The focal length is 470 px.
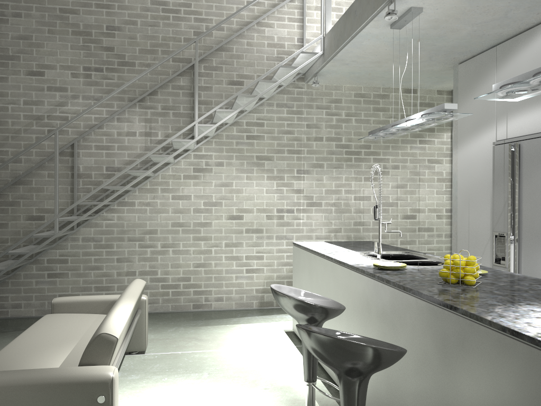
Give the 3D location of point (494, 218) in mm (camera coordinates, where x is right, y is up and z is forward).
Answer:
(2218, -149, 4644)

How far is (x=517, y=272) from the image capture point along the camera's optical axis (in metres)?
4.28

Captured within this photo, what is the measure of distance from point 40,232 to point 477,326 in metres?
5.27

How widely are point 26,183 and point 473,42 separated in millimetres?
5235

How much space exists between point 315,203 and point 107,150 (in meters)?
2.75

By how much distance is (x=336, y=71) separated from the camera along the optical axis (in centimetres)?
568

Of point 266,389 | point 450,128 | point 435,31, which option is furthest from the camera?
point 450,128

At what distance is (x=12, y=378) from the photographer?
2353mm

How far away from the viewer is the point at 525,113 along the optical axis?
4269 mm

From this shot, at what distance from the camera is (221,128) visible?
6.00 meters

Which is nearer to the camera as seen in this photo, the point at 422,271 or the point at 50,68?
the point at 422,271

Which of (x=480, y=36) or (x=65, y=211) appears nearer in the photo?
(x=480, y=36)

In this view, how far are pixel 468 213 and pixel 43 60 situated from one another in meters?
5.29

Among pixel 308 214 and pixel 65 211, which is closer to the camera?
pixel 65 211

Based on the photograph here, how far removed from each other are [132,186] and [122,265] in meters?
0.99

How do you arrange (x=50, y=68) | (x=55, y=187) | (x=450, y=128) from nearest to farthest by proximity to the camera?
1. (x=55, y=187)
2. (x=50, y=68)
3. (x=450, y=128)

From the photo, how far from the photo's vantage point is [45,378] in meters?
2.37

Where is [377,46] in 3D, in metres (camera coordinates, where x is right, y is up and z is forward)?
(1.09, 1.59, 4.77)

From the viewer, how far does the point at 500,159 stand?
4559 millimetres

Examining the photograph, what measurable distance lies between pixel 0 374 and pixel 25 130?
4.04m

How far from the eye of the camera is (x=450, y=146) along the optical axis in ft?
21.8

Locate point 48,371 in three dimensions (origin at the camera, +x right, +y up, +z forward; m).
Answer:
(-1.14, -0.87, 2.42)

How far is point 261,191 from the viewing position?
243 inches
